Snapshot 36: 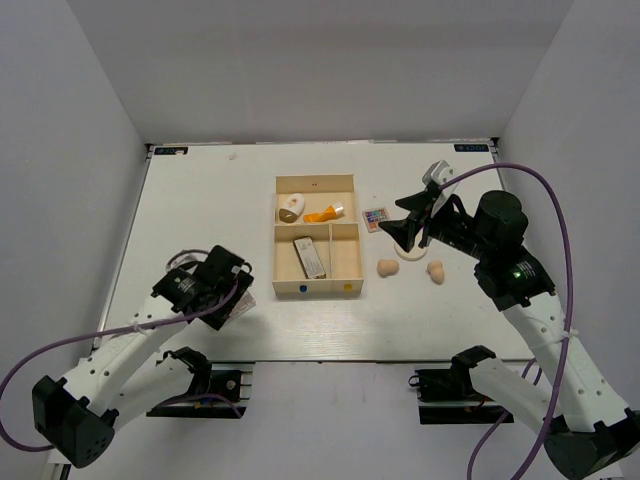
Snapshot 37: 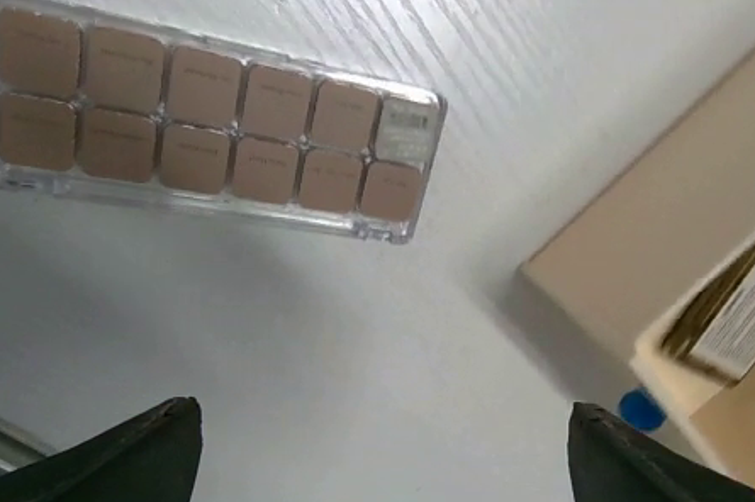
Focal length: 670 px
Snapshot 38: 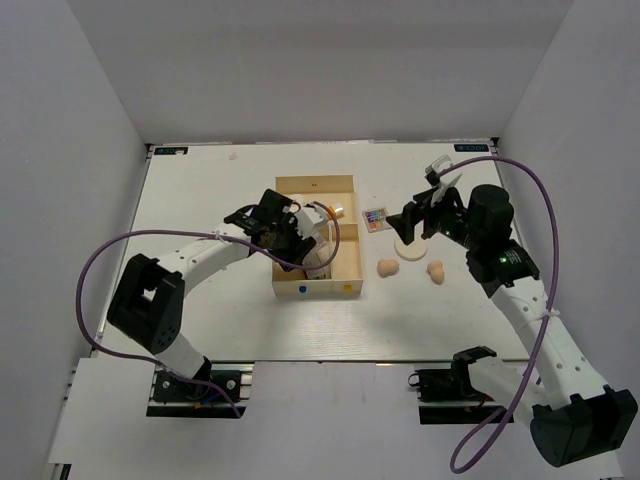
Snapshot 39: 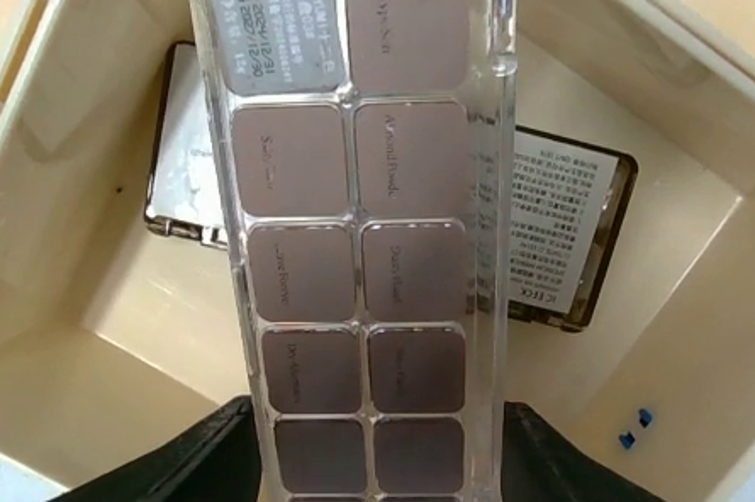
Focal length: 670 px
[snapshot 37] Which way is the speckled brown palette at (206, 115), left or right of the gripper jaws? left
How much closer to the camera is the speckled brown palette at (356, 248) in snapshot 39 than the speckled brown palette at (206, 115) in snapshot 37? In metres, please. 0.072 m
